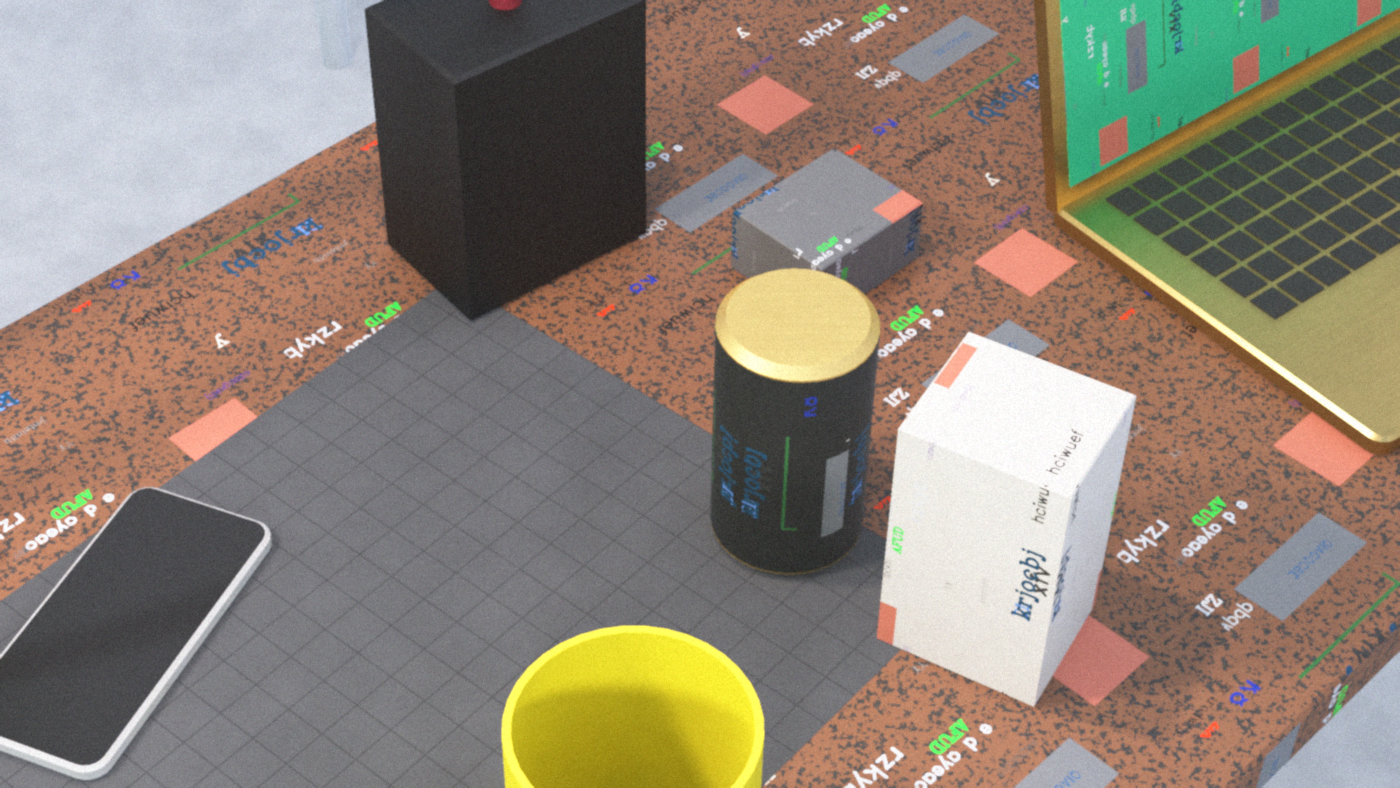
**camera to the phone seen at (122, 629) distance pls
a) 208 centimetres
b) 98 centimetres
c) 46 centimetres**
b

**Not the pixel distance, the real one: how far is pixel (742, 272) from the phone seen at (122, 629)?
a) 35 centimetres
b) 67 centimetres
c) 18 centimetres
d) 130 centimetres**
a

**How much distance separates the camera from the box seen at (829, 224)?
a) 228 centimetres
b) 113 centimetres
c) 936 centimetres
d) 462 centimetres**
b

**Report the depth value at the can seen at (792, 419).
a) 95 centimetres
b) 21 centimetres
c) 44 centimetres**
a

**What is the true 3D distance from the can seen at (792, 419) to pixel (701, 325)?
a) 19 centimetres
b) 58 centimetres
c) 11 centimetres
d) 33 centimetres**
a

